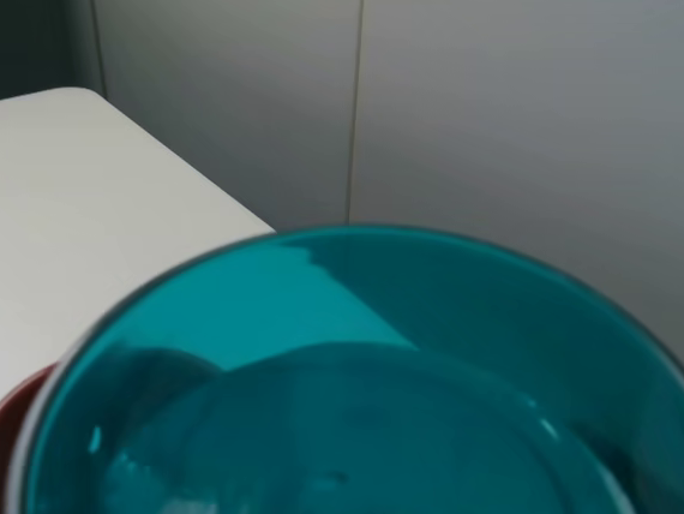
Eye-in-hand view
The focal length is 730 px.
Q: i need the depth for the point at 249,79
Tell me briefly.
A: Depth: 59.9 cm.
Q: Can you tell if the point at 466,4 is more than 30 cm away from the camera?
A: yes
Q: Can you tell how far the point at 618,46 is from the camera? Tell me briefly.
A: 36.7 cm, roughly.
